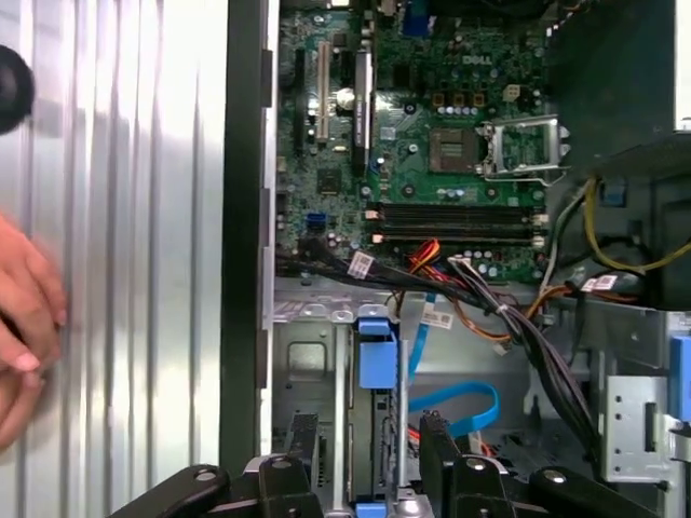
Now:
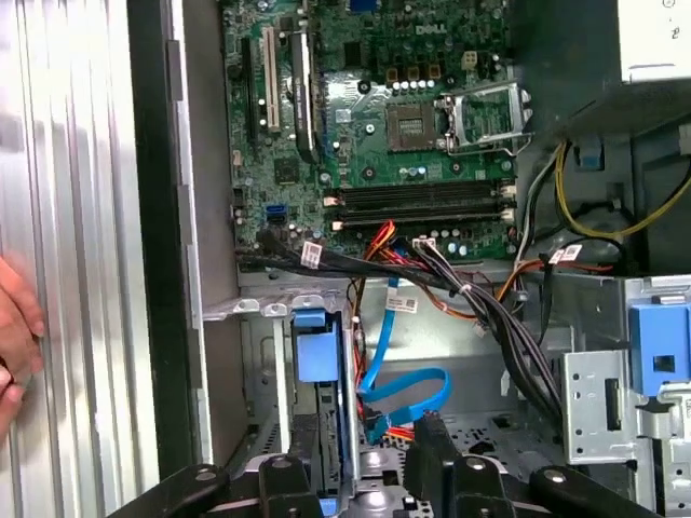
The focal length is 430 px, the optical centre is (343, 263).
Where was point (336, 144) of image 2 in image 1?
[380, 159]
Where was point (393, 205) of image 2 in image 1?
[430, 223]
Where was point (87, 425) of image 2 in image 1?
[102, 417]
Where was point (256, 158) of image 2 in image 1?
[300, 165]
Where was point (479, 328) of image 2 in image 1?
[500, 347]
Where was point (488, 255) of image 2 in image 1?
[515, 278]
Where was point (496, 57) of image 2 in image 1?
[537, 93]
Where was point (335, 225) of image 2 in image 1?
[375, 237]
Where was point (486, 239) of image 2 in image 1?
[514, 262]
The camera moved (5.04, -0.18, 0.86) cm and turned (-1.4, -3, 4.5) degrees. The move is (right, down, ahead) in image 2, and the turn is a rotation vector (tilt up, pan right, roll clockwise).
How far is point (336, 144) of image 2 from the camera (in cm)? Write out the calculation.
Match in image 1: (380, 159)
Lens distortion: small
Corrected for the turn = (380, 159) rotated by (1.4, 3, -4.5) degrees = (394, 144)
Shift in x = 394 - 336 = 58 px
Pixels from centre = 394 - 343 = 51 px
Depth = (focal length × move right - pixels from centre × move ahead) / shift = (430 × 5.04 - 51 × 0.86) / 58 = (2167.2 - 43.86) / 58 = 2123.34 / 58 = 36.6 cm
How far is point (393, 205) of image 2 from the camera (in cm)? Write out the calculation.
Match in image 1: (430, 223)
Lens distortion: small
Corrected for the turn = (430, 223) rotated by (1.4, 3, -4.5) degrees = (450, 204)
Shift in x = 450 - 393 = 57 px
Pixels from centre = 450 - 343 = 107 px
Depth = (focal length × move right - pixels from centre × move ahead) / shift = (430 × 5.04 - 107 × 0.86) / 57 = (2167.2 - 92.02) / 57 = 2075.18 / 57 = 36.4 cm
